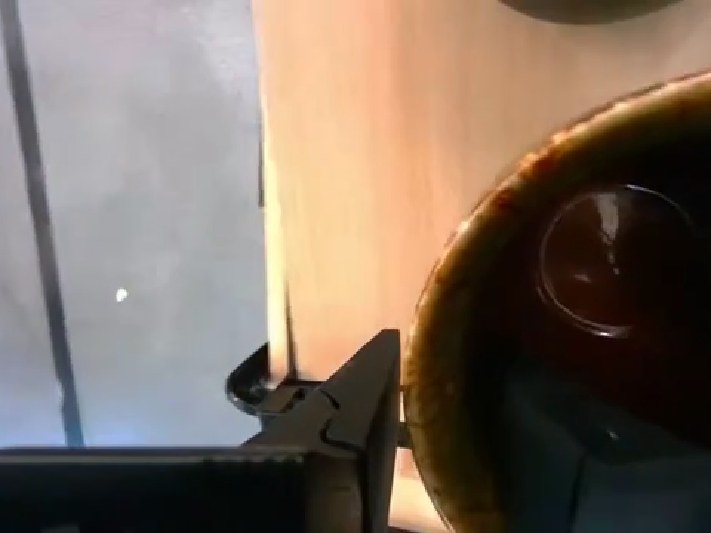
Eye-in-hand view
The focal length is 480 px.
How far away from the viewer does the shelf board at 372,165 sit?
1) 48.7 inches 2) 26.1 inches 3) 7.5 inches 4) 14.0 inches
Answer: 3
Looking at this photo, what's the depth of the point at 151,151?
1) 23.7 inches 2) 51.7 inches
Answer: 2
Estimate the distance from the camera to the point at 452,449.
1) 2.2 inches 2) 3.5 inches
Answer: 2
Tell me the distance between the camera and the point at 214,154.
1) 49.7 inches 2) 23.0 inches 3) 107.1 inches 4) 10.7 inches
Answer: 1
Is the point at 255,376 further away from the camera than the point at 174,101?
1) Yes 2) No
Answer: 2
What's the length of the vector from the shelf board at 372,165 to the point at 214,154?
1) 32.5 inches 2) 89.3 inches 3) 63.8 inches 4) 45.5 inches
Answer: 4
